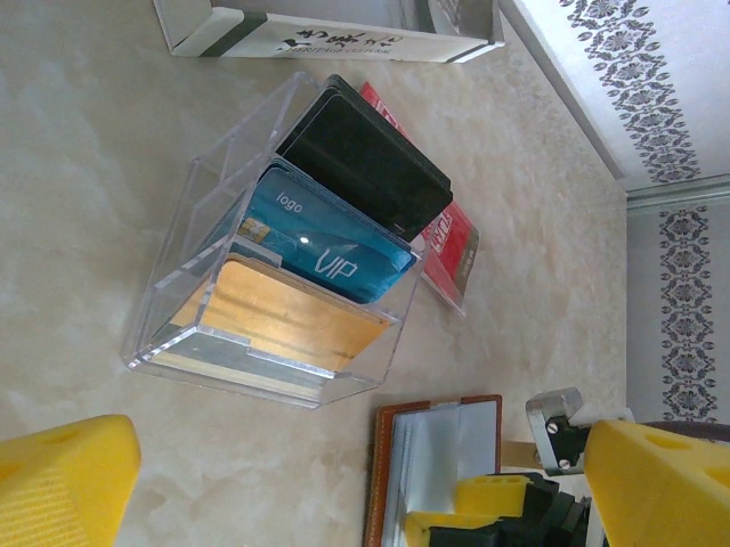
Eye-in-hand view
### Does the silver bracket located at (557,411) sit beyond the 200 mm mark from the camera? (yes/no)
yes

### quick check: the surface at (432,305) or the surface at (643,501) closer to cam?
the surface at (643,501)

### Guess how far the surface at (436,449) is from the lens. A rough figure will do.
301 mm

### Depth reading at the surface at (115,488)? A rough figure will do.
87 mm

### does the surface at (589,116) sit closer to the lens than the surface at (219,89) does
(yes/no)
no

